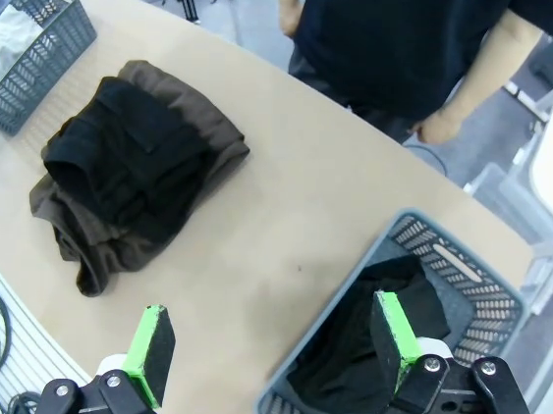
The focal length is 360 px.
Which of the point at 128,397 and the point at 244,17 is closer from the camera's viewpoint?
the point at 128,397

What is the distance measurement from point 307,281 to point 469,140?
1383mm

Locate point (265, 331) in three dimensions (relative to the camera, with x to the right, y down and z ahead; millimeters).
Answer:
(-16, 176, 488)

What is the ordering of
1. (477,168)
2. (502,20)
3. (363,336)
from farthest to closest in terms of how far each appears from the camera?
(477,168) > (502,20) > (363,336)

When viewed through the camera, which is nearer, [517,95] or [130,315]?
[130,315]

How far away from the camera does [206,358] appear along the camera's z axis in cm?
48.0

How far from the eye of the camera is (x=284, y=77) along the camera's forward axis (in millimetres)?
582

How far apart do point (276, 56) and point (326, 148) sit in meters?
1.224

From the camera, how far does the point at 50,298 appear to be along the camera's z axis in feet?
1.651

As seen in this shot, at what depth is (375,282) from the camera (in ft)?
1.409

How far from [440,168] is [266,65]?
1.150 meters

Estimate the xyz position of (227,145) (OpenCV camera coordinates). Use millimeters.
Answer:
(-70, -87, 500)

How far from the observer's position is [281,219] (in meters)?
0.525

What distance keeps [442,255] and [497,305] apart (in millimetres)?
117

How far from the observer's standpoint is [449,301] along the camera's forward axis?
0.486 metres

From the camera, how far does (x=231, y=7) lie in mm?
1688

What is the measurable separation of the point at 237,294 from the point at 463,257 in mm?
311

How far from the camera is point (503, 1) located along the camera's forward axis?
0.355m

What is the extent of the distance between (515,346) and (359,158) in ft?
4.555

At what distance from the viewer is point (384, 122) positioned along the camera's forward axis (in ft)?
2.419

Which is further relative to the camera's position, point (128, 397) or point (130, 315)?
point (130, 315)

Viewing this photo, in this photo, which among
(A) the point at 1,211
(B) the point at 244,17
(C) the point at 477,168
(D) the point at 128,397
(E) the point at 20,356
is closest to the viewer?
(D) the point at 128,397

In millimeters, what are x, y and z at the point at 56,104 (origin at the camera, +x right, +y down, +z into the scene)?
(-431, -202, 589)
